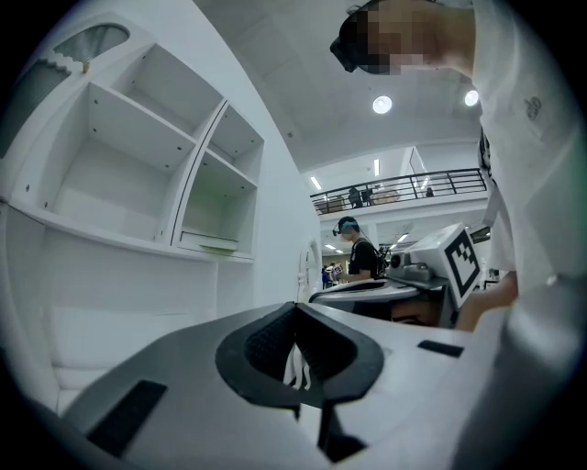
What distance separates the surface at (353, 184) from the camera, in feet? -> 17.4 ft.
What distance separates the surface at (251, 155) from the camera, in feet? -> 2.2 ft.
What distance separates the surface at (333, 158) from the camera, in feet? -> 15.7 ft.
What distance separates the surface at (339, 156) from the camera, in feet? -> 15.4 ft.
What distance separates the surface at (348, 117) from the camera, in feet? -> 11.6 ft.
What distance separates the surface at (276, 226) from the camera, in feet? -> 3.7 ft.
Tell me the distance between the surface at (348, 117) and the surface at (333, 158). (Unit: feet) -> 5.1 ft.
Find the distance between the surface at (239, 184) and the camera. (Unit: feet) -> 1.8 ft.
